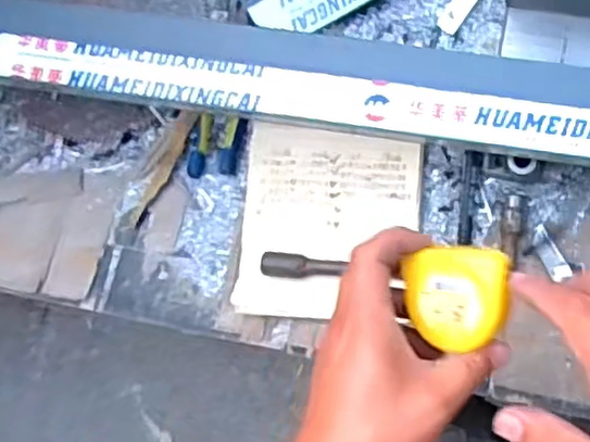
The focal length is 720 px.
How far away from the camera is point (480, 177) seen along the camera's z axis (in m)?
0.671

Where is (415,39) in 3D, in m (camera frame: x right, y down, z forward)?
(0.124, -0.183, 0.723)

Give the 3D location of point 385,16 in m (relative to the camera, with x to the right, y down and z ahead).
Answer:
(0.094, -0.208, 0.736)

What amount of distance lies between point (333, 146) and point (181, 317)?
22.8 centimetres

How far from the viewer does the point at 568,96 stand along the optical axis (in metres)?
0.561

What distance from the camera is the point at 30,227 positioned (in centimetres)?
84.5

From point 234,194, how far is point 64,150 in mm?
193

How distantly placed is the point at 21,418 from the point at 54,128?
3.114 feet

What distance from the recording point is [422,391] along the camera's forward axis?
16.56 inches

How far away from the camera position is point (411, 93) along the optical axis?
0.580 metres

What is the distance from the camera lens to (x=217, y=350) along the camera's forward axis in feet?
5.058

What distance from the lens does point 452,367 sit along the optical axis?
1.401ft

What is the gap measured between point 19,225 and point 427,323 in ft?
1.768

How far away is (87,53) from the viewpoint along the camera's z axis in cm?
69.6

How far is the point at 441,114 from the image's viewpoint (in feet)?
1.883

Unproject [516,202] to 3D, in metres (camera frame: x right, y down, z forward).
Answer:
(0.208, -0.017, 0.653)
